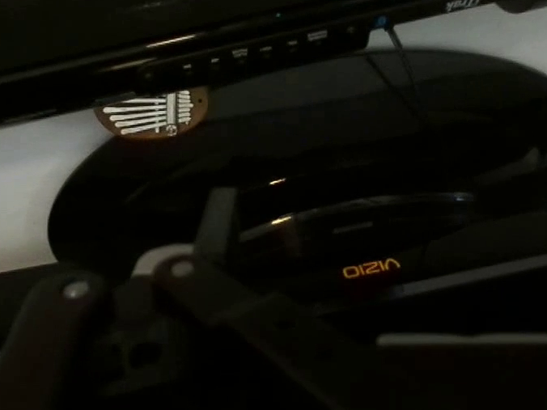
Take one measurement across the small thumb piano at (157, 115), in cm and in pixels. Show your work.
Actual size ≈ 6.5 cm
Endpoints: (101, 123), (207, 109)
Apparent size = √((207 − 101)² + (123 − 109)²) = 107 px
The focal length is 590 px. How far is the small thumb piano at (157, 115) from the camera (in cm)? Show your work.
Distance from the camera = focal length × actual size / apparent size = 590 × 6.5 / 107 = 35.8 cm
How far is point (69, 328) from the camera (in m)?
0.096
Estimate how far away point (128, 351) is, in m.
0.113
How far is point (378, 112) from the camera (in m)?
0.415
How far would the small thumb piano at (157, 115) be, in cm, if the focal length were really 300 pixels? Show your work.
Distance from the camera = focal length × actual size / apparent size = 300 × 6.5 / 107 = 18.2 cm
